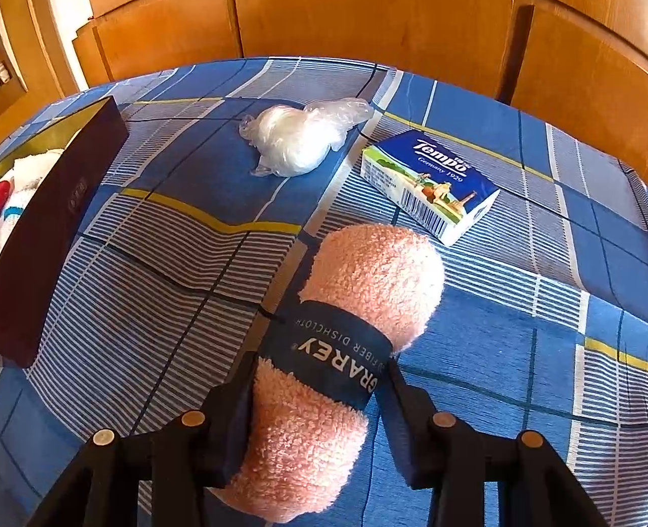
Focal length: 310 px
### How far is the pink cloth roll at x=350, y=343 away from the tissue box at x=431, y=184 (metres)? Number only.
0.103

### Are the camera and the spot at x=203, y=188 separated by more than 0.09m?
Yes

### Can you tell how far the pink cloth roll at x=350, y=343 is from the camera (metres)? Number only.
0.096

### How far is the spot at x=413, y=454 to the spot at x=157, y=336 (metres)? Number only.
0.127

